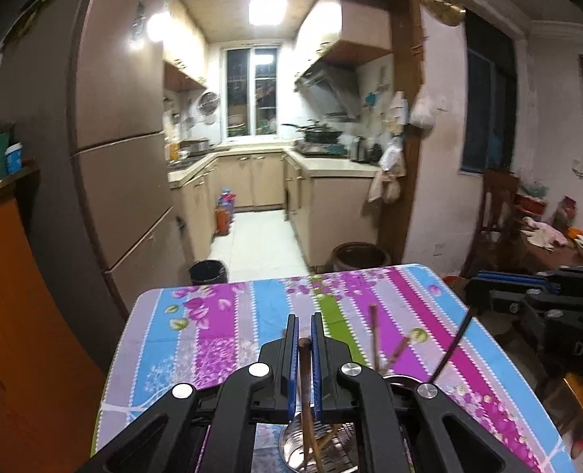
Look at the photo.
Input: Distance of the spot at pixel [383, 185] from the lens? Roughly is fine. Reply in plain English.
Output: Its depth is about 1.4m.
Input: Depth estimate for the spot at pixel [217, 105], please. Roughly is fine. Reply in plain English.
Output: Around 2.9m.
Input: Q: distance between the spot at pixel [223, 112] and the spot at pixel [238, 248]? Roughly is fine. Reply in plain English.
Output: I get 2.0m.
